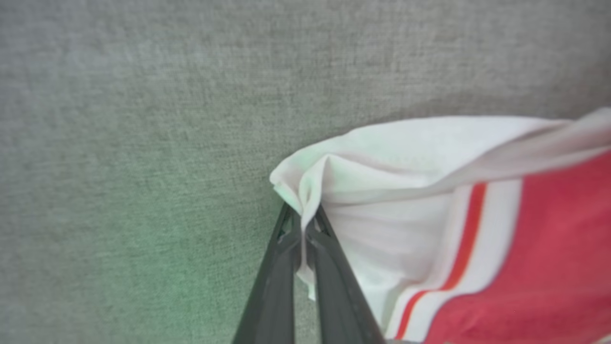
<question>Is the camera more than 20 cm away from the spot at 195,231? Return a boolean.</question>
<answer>false</answer>
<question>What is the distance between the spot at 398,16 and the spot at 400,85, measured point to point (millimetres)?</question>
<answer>23 mm</answer>
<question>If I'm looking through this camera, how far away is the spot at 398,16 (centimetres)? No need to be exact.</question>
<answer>8 cm</answer>
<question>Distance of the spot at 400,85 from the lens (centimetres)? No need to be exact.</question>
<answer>8 cm</answer>
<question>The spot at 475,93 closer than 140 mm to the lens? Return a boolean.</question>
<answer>true</answer>
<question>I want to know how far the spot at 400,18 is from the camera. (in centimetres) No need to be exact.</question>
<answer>8 cm</answer>
